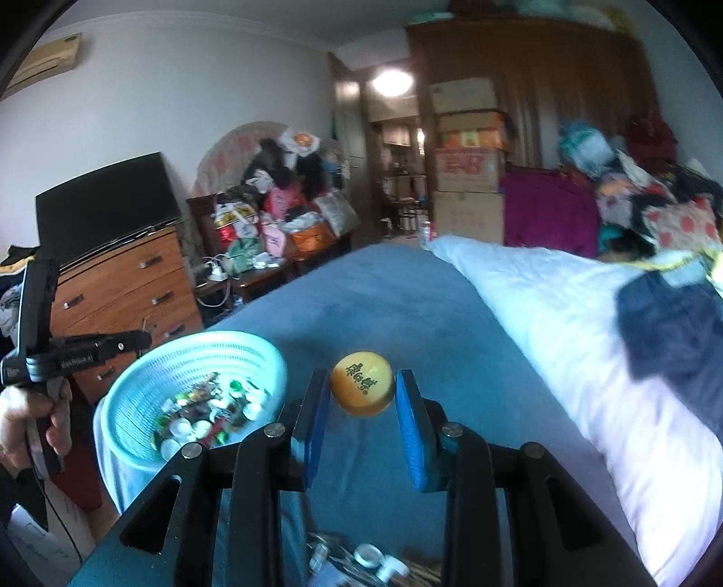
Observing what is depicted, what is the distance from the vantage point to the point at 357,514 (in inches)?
11.90

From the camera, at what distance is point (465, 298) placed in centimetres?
85.2

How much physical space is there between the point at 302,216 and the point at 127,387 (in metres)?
1.67

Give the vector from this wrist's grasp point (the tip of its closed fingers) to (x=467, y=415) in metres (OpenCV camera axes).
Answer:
(0.190, 0.162, 0.315)

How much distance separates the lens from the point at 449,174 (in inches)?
61.42

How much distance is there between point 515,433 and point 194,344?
658mm

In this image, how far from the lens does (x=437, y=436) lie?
0.243ft

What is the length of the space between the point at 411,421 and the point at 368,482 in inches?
13.70

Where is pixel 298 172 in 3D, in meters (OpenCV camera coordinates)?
(-0.458, -0.993, 1.887)

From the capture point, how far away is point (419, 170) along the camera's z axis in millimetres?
3715

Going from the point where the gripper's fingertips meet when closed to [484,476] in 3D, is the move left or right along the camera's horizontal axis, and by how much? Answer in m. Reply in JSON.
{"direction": "right", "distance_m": 0.029}

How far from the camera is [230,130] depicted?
1607 mm

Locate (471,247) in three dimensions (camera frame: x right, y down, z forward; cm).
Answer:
(43.2, -22.4, 100.4)

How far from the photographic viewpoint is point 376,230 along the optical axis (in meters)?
3.25

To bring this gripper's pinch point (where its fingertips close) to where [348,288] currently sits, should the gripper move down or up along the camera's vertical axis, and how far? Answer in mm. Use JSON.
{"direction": "up", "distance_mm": 96}

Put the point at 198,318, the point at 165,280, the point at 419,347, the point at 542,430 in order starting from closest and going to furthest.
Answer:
1. the point at 542,430
2. the point at 419,347
3. the point at 165,280
4. the point at 198,318

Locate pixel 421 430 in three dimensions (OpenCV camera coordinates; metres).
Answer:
(0.019, 0.038, 0.077)

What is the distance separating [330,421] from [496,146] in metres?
1.73

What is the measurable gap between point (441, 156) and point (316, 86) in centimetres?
165.3

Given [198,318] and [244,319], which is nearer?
[244,319]

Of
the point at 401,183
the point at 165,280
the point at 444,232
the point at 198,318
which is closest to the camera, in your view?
the point at 165,280

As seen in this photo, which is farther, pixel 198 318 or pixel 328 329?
pixel 198 318

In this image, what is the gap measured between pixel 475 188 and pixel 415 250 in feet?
2.04

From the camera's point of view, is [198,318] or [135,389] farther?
[198,318]

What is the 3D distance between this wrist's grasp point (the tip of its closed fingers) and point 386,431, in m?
0.36

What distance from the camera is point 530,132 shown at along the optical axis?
1425mm

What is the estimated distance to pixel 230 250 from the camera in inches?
61.72
